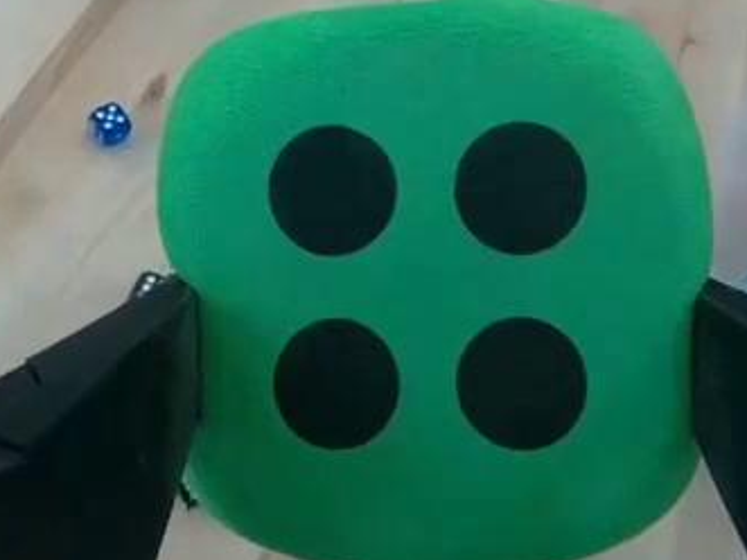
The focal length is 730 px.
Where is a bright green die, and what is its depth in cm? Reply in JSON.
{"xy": [425, 278], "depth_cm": 9.7}
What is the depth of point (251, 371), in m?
0.099
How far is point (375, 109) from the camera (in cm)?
9.8
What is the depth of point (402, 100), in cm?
9.8
